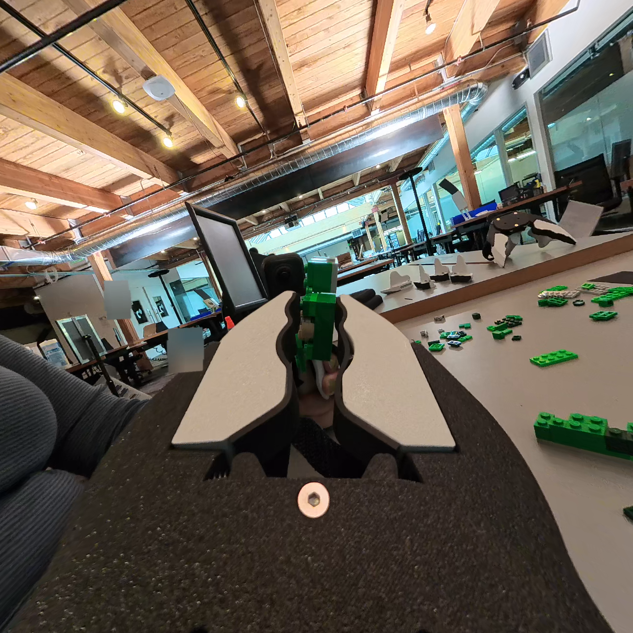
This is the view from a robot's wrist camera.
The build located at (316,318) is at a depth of 13.0 centimetres.
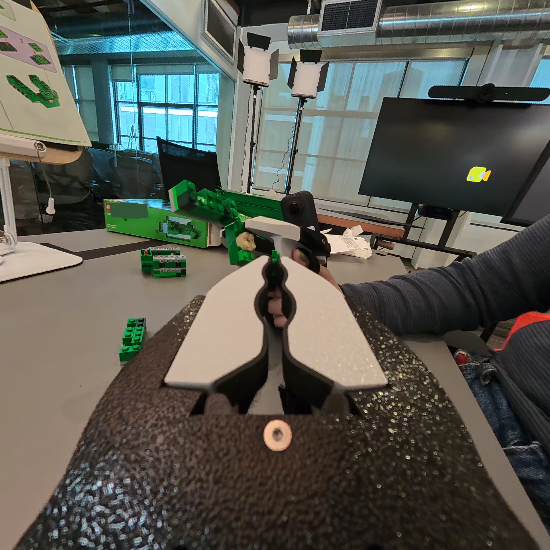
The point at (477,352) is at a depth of 32.4 centimetres.
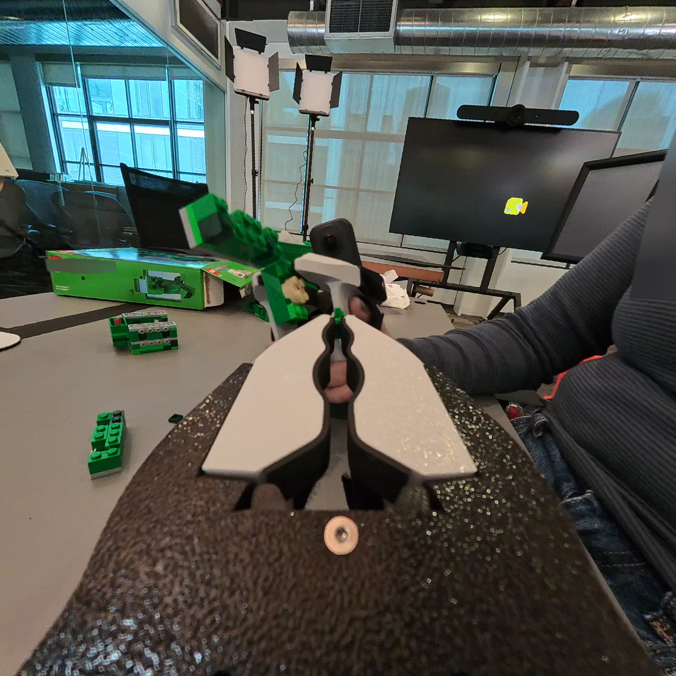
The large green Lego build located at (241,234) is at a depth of 11.6 centimetres.
